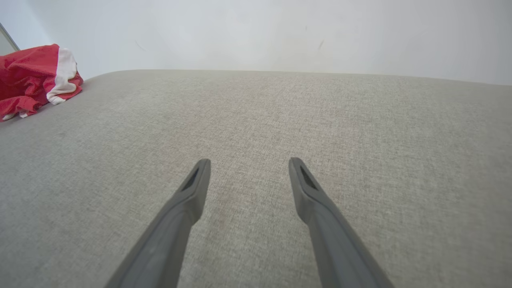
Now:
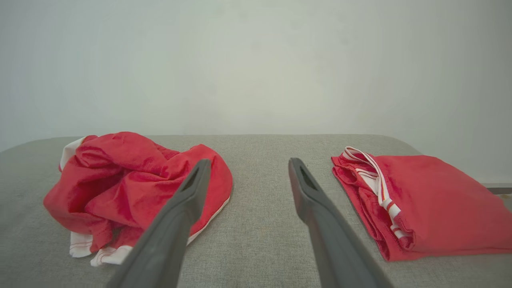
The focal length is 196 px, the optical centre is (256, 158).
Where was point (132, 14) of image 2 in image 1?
out of view
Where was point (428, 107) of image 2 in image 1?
out of view
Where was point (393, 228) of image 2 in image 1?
out of view
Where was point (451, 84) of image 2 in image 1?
out of view
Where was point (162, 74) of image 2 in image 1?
out of view
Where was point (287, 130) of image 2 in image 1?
[444, 76]
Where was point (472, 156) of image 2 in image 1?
out of view
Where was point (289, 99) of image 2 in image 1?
[469, 17]
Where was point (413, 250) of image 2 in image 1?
out of view
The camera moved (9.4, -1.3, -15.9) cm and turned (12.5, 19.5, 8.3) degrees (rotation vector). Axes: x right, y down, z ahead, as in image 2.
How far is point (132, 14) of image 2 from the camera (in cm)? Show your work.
Match in image 1: out of view, so can't triangulate
Depth by eye ≈ 51.8 cm
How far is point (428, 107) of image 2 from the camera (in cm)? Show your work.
Match in image 1: out of view, so can't triangulate
Depth by eye ≈ 58.4 cm
